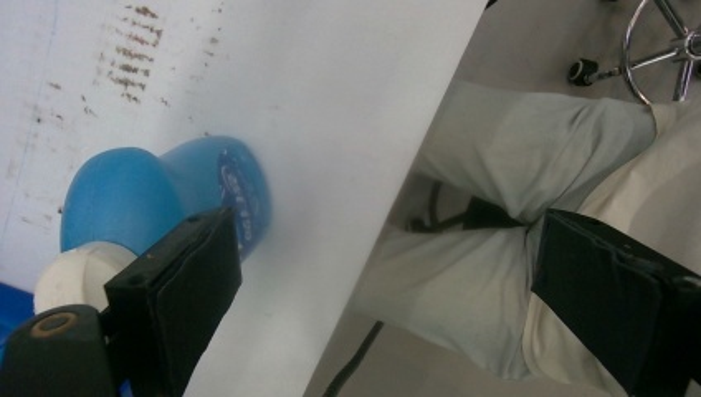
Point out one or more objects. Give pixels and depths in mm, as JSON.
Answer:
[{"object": "white paper sheet", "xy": [331, 100], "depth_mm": 289}, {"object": "blue bottle", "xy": [177, 194], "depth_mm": 157}, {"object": "white cap", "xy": [78, 277], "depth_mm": 114}]

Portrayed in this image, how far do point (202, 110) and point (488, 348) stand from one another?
1.438 ft

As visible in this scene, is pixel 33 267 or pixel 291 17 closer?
pixel 291 17

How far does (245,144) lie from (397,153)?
12.6cm

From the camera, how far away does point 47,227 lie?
0.31 metres

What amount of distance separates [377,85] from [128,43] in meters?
0.20

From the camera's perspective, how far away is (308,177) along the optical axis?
30.2 cm

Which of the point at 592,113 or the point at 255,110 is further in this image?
the point at 592,113

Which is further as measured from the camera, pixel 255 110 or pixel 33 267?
pixel 33 267

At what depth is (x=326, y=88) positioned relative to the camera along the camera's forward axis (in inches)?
11.31

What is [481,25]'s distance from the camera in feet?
2.77

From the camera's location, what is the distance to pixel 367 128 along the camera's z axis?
0.964 feet

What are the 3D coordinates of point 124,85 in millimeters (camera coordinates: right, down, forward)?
(-180, -90, 283)

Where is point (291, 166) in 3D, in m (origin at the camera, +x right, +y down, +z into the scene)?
(-0.049, -0.027, 0.299)

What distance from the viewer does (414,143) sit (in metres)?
0.30

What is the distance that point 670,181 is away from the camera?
1.115 ft

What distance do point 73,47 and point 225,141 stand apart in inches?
5.62

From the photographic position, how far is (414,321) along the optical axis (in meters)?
0.47
